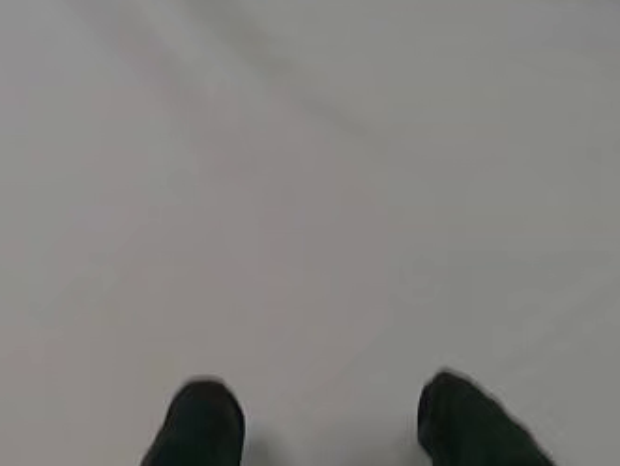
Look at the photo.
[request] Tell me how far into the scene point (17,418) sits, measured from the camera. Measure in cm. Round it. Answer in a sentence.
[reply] From where the picture was taken, point (17,418) is about 17 centimeters away.
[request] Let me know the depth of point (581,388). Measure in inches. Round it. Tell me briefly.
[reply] Point (581,388) sits 7 inches from the camera.
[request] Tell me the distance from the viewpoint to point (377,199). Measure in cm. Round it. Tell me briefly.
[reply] From the lens, point (377,199) is about 20 centimeters away.
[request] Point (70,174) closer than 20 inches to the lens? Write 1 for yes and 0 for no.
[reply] 1
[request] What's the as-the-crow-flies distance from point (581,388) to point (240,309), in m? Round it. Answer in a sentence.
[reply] A string stretched from point (581,388) to point (240,309) would measure 0.08 meters.
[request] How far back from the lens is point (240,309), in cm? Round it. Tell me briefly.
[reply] Measured from the camera, point (240,309) is 18 centimeters away.
